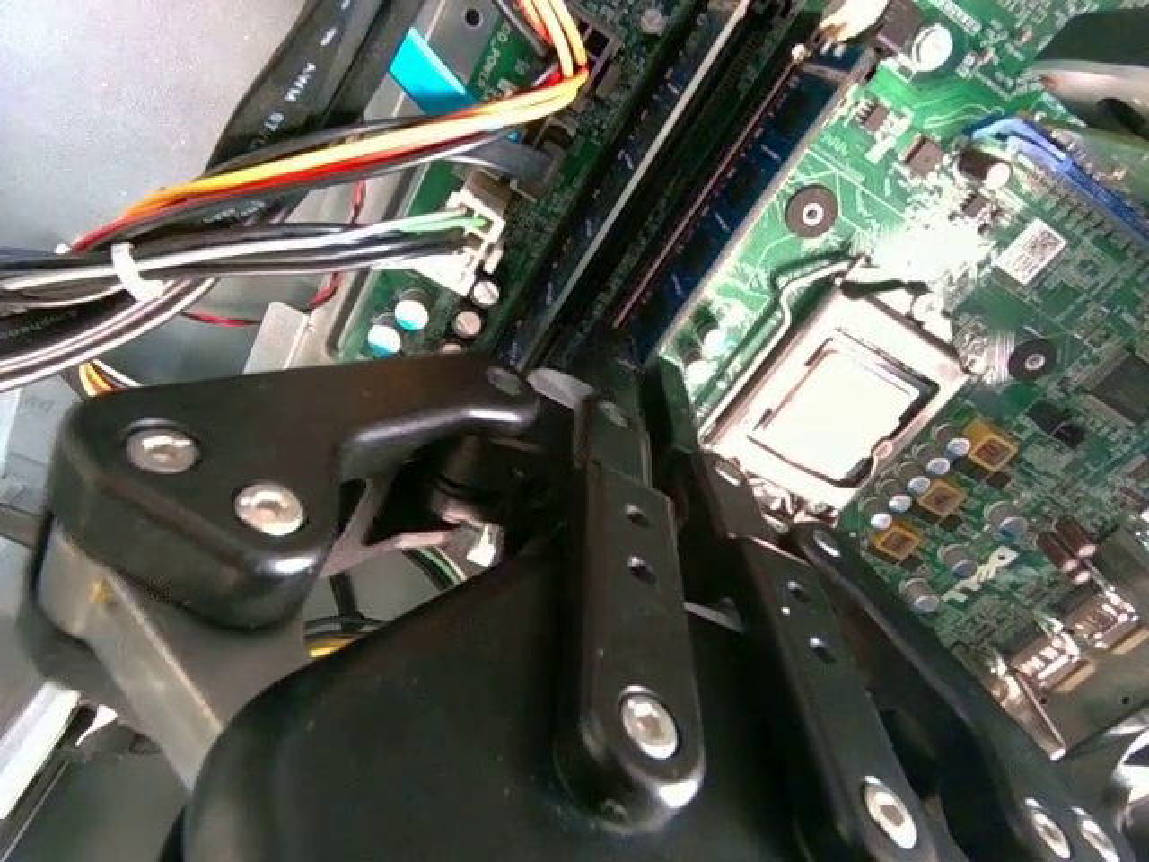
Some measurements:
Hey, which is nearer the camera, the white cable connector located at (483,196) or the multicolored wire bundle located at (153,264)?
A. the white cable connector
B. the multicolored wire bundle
B.
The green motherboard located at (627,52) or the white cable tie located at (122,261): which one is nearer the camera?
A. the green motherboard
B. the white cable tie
B.
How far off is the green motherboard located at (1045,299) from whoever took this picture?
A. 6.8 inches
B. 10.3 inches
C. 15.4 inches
A.
